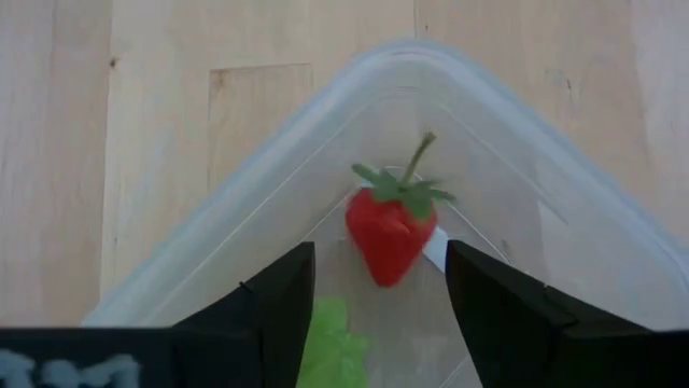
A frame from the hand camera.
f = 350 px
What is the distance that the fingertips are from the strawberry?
2 centimetres
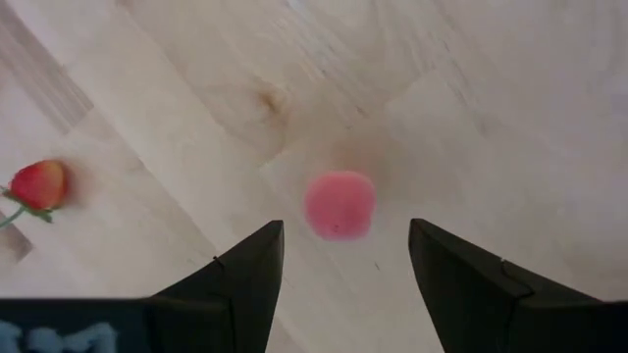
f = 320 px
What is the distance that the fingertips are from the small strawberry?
16 centimetres
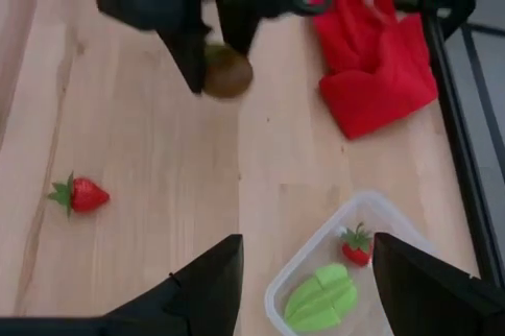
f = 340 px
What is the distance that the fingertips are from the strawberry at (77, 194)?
27 centimetres
